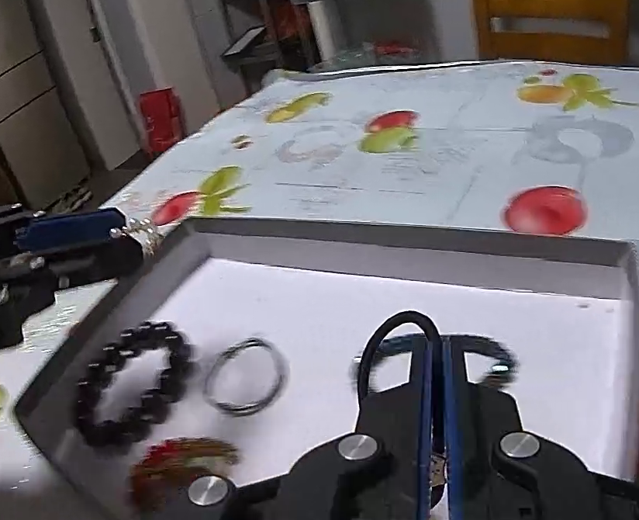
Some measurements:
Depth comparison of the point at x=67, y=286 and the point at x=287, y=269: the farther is the point at x=287, y=269.
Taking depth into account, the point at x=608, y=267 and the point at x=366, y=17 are 140.4 cm apart.
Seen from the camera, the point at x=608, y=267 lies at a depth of 19.0 cm.
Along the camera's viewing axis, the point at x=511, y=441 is 7.6 cm out.
